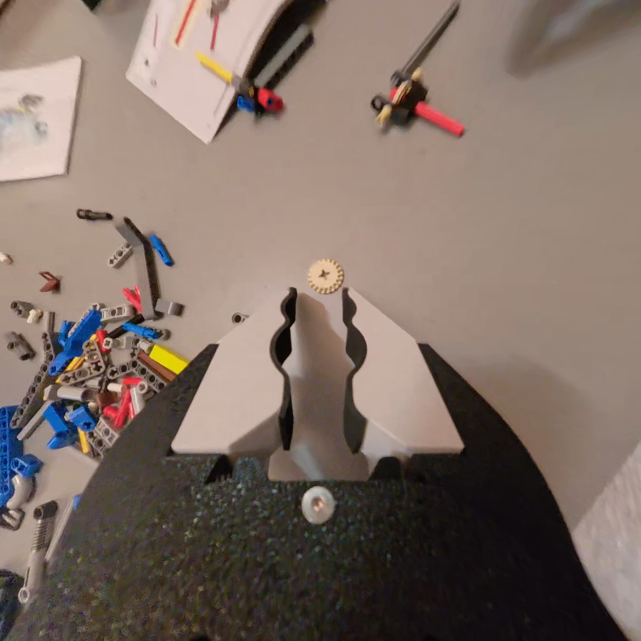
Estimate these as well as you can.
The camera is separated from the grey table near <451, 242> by 0.146 m.
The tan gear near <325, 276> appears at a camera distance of 0.157 m.
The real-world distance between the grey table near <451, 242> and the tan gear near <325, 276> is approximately 0.071 m.
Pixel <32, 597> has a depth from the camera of 0.160 m.
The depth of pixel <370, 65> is 0.171 m.
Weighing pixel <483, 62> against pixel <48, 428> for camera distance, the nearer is pixel <483, 62>.
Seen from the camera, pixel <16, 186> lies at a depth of 0.218 m.
